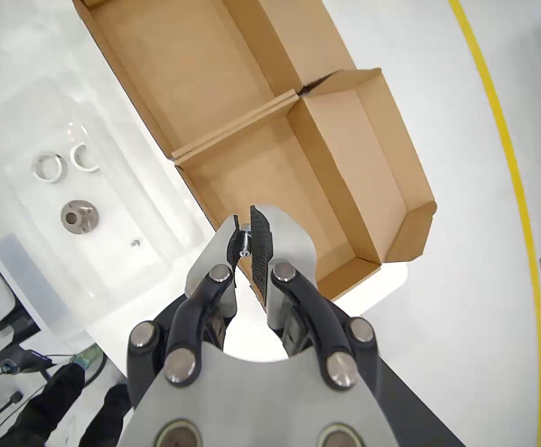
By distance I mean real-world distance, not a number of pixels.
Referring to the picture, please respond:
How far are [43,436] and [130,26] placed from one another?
4.193 ft

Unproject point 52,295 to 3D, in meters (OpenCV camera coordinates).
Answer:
(-0.376, 0.124, 0.339)

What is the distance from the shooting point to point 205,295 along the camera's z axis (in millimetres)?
77

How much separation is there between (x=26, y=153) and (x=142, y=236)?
22.5 cm

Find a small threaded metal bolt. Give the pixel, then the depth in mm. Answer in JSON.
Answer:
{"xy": [246, 243], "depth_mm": 122}

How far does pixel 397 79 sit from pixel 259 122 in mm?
435

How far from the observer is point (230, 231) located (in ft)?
0.367

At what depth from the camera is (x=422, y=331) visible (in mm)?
609

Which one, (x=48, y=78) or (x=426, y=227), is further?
(x=426, y=227)

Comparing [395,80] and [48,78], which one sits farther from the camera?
[395,80]

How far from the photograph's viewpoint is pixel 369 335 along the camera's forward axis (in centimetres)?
7.0

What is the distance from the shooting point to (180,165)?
29.7 centimetres

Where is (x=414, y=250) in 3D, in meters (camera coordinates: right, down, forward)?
(0.252, 0.049, 0.378)

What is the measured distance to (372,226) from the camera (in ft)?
1.234

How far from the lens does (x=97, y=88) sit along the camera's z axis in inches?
12.47

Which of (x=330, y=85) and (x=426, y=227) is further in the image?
(x=426, y=227)

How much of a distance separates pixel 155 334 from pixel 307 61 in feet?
1.329

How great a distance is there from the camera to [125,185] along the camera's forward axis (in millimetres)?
343
